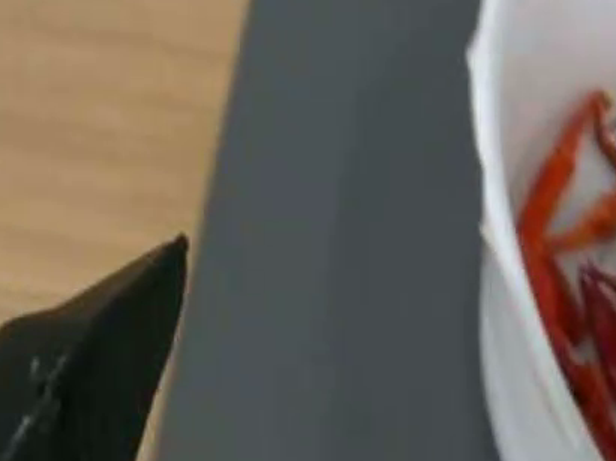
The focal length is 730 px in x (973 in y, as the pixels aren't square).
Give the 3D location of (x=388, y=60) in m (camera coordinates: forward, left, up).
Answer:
(0.316, -0.036, 0.055)

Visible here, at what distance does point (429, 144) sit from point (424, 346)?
7.0cm

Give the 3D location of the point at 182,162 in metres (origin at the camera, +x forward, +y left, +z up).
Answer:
(0.294, 0.047, 0.020)

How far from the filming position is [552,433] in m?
0.159

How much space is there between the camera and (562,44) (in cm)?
25.6

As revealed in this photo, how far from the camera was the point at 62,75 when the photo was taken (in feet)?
1.027

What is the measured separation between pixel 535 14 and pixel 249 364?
131mm

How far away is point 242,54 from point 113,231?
79 mm

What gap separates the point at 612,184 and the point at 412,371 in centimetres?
10.0

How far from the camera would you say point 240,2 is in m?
0.332

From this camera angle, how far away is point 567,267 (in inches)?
10.28

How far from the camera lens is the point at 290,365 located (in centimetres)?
25.3

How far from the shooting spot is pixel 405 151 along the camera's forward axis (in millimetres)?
295

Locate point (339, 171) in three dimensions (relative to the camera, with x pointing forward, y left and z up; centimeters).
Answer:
(29.1, -1.4, 1.7)

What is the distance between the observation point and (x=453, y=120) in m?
0.301

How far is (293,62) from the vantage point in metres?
0.314

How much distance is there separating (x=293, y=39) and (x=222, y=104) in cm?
3.9
